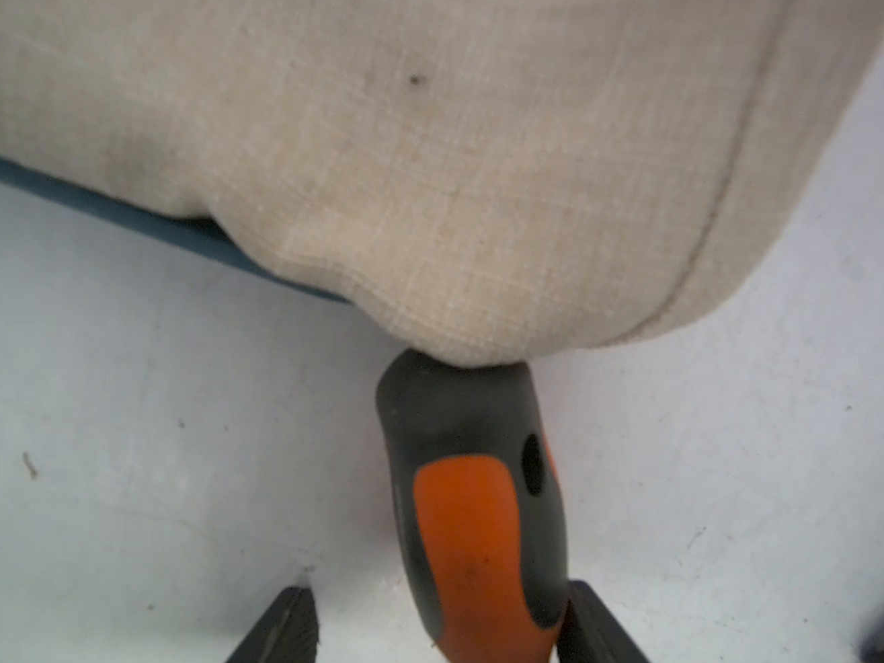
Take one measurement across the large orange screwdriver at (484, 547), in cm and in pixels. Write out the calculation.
True span ≈ 2.7 cm
Opposite edges: (404, 561), (565, 535)
Span in the image = sqrt((565 - 404)^2 + (561 - 535)^2) = 163 px
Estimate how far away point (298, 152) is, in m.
0.061
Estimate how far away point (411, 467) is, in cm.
6.9
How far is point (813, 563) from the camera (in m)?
0.122
